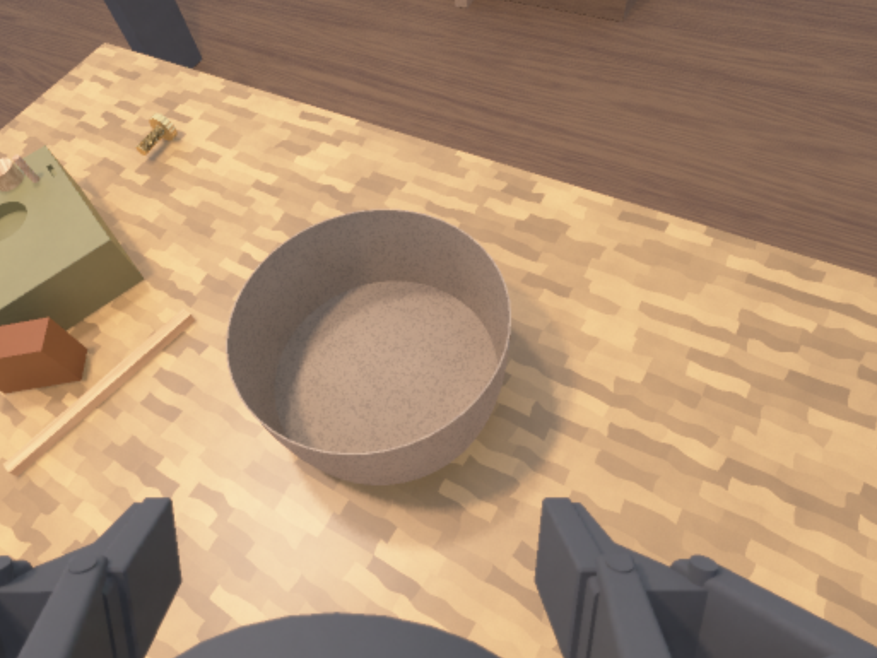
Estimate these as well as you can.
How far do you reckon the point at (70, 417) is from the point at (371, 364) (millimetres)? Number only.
238
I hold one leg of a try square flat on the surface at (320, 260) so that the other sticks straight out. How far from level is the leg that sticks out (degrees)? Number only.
3
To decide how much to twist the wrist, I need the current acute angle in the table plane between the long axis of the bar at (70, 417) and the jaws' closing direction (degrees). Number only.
47
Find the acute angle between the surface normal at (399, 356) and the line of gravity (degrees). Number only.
0
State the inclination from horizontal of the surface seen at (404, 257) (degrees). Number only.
84
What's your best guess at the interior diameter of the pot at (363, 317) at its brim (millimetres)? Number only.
179
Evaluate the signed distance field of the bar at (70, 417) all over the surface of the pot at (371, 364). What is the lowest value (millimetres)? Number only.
89
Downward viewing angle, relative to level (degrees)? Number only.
58
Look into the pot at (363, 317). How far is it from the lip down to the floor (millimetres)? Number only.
75
